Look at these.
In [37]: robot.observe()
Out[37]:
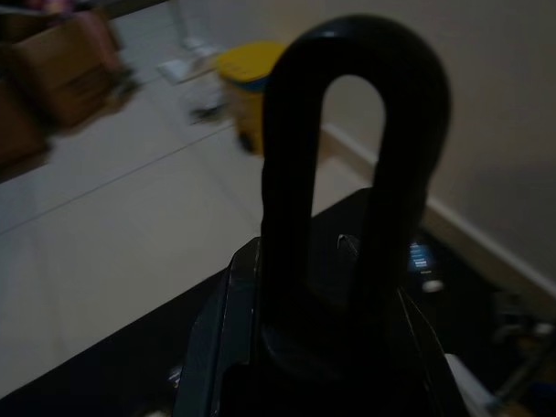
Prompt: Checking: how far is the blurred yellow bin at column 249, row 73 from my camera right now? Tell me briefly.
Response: 88.5 cm, roughly.

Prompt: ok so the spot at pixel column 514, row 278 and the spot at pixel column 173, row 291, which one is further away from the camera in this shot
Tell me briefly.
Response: The spot at pixel column 173, row 291, I'd say.

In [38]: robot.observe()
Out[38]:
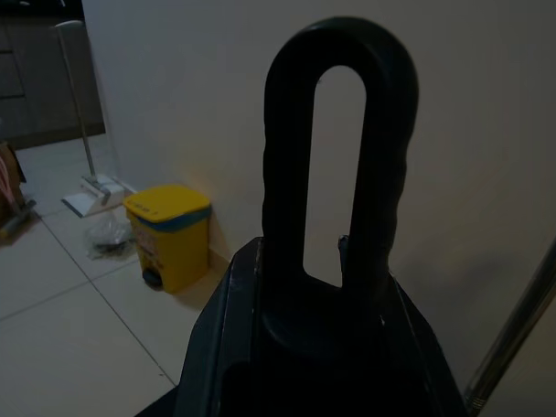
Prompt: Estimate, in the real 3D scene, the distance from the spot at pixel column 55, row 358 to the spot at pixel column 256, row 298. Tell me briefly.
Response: 98.9 cm

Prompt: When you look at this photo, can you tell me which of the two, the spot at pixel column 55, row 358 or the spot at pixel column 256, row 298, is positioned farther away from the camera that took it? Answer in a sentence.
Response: The more distant is the spot at pixel column 55, row 358.

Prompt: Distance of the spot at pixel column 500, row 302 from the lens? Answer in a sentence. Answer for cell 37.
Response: I'd say 64.8 cm.

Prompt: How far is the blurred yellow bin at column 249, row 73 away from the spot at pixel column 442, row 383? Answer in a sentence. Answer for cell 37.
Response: The distance is about 89.8 cm.

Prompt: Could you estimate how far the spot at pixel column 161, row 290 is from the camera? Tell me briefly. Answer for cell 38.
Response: Approximately 106.1 cm.

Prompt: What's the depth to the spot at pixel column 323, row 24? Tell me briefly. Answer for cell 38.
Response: Depth: 6.6 cm.

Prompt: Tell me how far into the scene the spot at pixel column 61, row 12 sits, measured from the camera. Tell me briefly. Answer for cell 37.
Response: Roughly 112.6 cm from the viewpoint.

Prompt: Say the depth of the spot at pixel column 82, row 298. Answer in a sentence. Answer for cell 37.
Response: It's roughly 80.6 cm from the lens.

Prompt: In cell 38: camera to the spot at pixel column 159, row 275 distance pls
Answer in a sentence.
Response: The camera is 104.6 cm from the spot at pixel column 159, row 275.

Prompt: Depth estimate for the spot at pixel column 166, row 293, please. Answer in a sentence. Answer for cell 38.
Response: That's 105.1 cm.

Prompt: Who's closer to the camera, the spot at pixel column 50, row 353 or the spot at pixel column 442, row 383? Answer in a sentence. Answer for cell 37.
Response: It looks like the spot at pixel column 442, row 383 is nearer.

